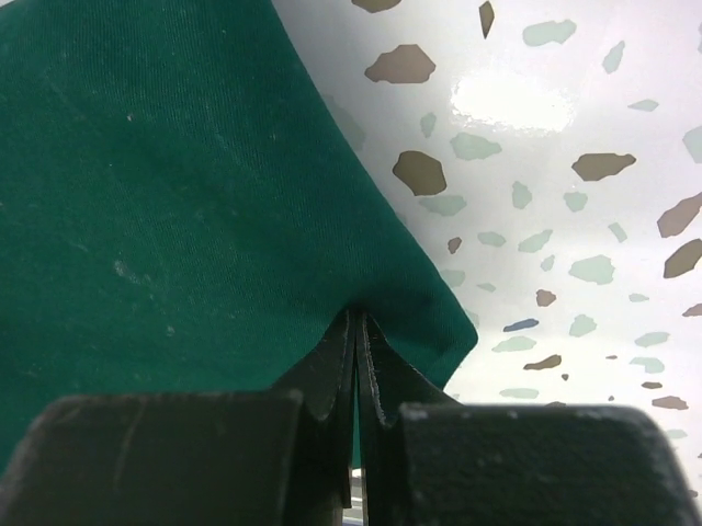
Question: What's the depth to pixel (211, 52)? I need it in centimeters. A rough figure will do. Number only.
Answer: 12

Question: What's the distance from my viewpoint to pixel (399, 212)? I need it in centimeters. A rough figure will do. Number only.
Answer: 17

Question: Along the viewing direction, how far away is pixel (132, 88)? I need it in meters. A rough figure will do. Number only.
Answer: 0.13

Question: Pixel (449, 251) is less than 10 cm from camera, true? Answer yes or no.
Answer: No.

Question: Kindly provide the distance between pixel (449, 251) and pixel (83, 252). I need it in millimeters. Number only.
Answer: 149

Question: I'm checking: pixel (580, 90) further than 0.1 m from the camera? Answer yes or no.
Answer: Yes.

